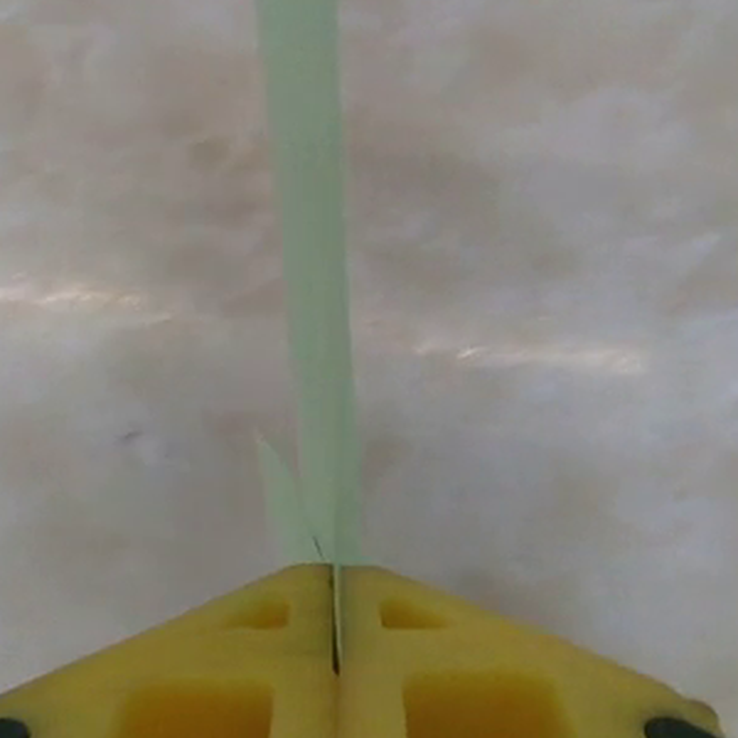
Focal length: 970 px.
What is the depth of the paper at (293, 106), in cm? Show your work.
Physical span: about 1.7 cm
Opposite edges: (265, 108), (339, 104)
Span in pixels = sqrt((339 - 265)^2 + (108 - 104)^2) = 74 px
Depth = focal length * physical span / span in pixels = 970 * 1.7 / 74 = 22.3 cm
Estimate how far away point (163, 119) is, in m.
0.215
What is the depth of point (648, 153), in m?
0.224
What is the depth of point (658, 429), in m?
0.222
